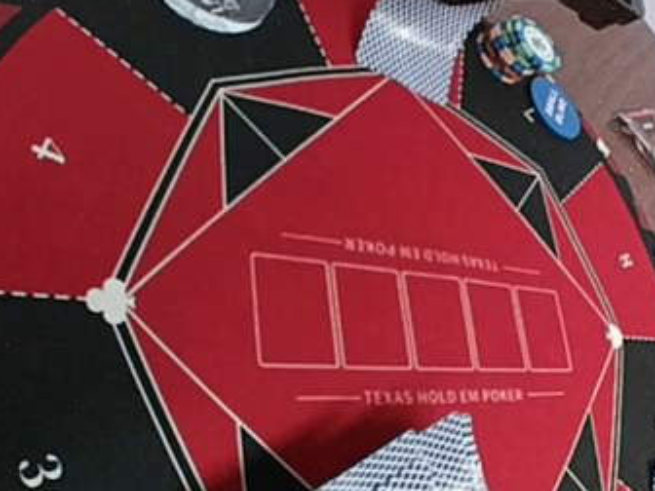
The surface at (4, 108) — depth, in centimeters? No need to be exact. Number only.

23

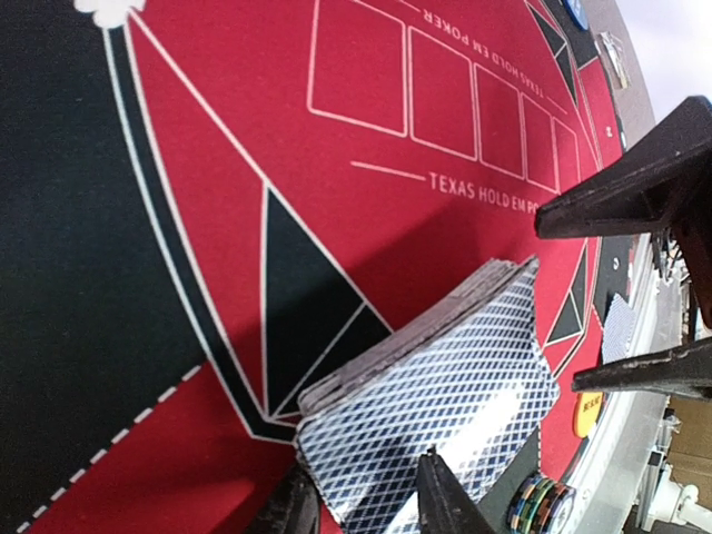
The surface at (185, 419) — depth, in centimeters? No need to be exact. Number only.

8

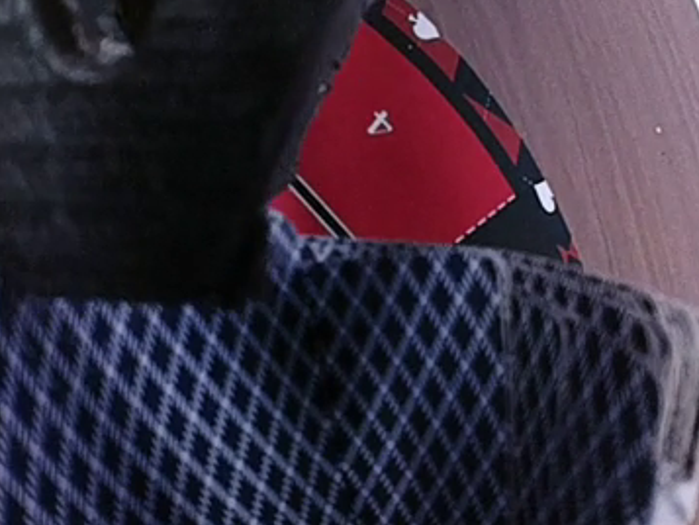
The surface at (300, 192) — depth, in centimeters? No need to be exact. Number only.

23

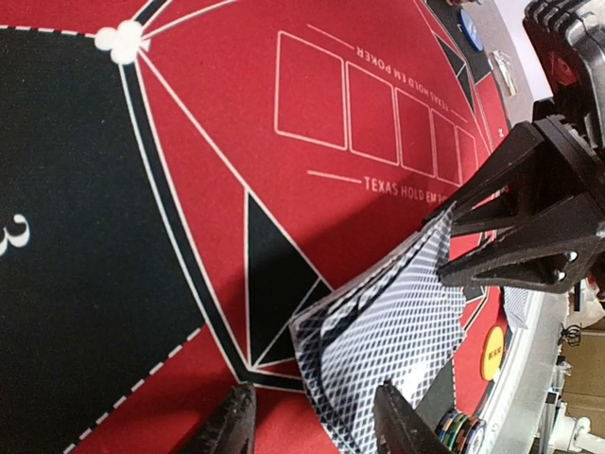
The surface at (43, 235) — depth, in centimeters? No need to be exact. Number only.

6

